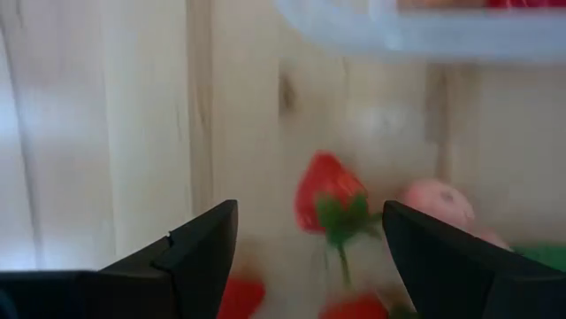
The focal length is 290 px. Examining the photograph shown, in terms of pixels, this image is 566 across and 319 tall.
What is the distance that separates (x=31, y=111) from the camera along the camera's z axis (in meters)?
0.15

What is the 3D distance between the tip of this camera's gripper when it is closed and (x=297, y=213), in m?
0.03

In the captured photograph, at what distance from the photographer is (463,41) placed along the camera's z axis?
0.12 m

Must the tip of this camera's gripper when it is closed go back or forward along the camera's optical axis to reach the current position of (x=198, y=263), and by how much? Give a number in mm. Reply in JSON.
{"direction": "back", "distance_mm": 39}

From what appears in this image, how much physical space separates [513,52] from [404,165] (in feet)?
0.21

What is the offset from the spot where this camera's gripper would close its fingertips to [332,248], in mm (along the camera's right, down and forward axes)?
(13, 23, 30)

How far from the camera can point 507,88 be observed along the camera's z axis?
0.400ft

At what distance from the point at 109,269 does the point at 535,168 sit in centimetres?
16.0

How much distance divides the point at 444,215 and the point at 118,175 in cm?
15.8

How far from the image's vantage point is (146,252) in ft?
0.21

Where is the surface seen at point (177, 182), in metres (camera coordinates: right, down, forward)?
(-0.055, 0.010, 0.146)

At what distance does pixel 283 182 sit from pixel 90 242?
11.4 cm

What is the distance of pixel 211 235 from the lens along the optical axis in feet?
0.26

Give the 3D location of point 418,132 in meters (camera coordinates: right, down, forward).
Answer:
(0.060, -0.013, 0.128)

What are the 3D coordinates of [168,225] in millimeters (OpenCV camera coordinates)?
(-61, 33, 150)

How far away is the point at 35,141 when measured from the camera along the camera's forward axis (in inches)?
6.06

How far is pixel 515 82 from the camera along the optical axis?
12.1cm

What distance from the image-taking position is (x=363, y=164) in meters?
0.13

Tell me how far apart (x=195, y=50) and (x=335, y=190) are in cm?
9.4

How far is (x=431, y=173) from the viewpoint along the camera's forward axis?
0.13 m

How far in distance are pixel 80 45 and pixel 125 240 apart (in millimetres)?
104

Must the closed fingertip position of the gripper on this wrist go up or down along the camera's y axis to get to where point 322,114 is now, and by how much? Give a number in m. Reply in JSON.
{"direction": "up", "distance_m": 0.041}
